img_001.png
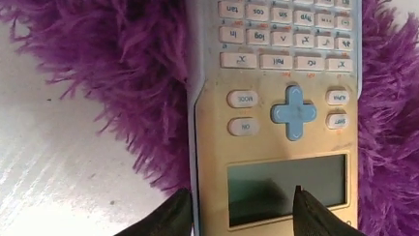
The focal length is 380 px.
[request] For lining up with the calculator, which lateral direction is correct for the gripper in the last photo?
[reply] right
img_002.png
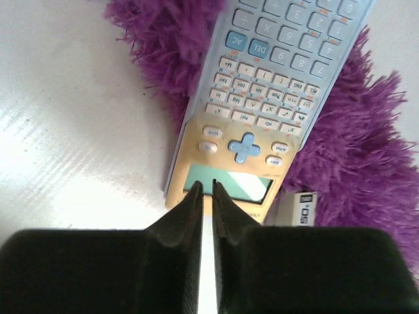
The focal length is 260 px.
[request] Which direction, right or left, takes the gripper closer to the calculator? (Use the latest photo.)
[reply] right
